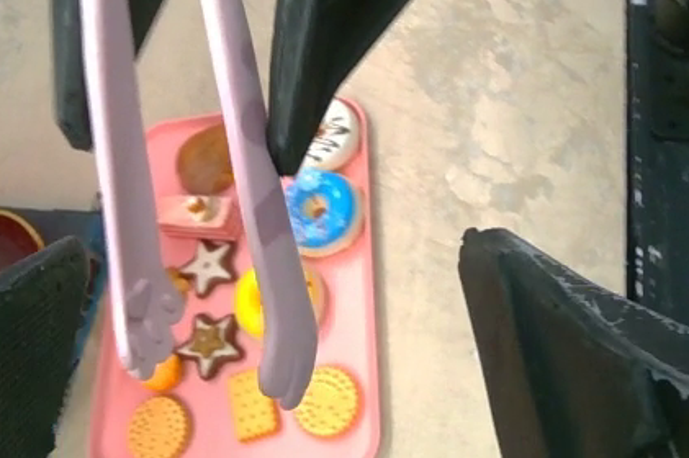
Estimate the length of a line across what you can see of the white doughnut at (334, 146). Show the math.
Physical size ≈ 5.4 cm
Opposite edges: (324, 169), (351, 109)
Apparent size = √((351 − 324)² + (169 − 109)²) = 66 px
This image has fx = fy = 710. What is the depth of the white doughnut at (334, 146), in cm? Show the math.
Depth = focal length × physical size / apparent size = 710 × 5.4 / 66 = 58.1 cm
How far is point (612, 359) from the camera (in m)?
0.080
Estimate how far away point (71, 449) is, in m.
0.530
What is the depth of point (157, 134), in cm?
65.2
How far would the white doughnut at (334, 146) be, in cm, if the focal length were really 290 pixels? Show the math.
Depth = focal length × physical size / apparent size = 290 × 5.4 / 66 = 23.7 cm
